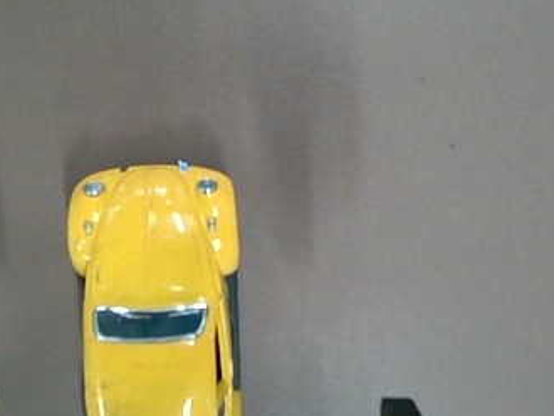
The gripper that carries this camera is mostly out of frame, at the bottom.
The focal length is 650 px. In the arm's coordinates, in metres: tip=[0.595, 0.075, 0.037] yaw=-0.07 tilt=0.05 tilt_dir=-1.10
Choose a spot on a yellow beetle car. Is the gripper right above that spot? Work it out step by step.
Yellow beetle car: at (153, 228)
Spot straight below the gripper: (195, 396)
Error right in the picture ≈ -0.010 m
Error up in the picture ≈ 0.043 m
Picture right, in the arm's axes = (cos(yaw), sin(yaw)) = (cos(-0.07), sin(-0.07)) = (0.998, -0.070)
Picture up, in the arm's axes = (-sin(yaw), cos(yaw)) = (0.070, 0.998)
Move = error right * picture right + error up * picture up = -0.010 * (0.998, -0.070) + 0.043 * (0.070, 0.998) = (-0.007, 0.044) m
New position = tip + move = (0.595, 0.075) + (-0.007, 0.044) = (0.588, 0.119) m
Distance to move = sqrt((-0.007)^2 + 0.044^2) = 0.045 m
Lined up (within 0.02 m)? 0.045 >= 0.02, so no
